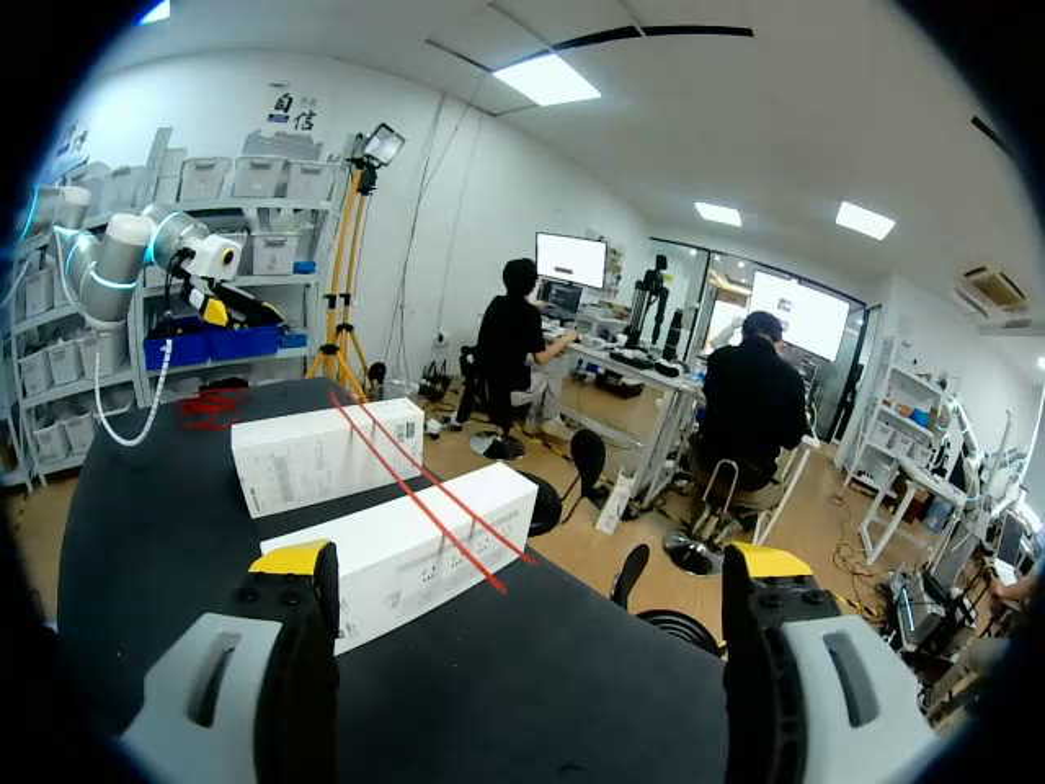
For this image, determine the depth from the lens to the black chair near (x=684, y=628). Approximately 27.3 in.
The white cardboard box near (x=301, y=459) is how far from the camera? Approximately 14.0 in.
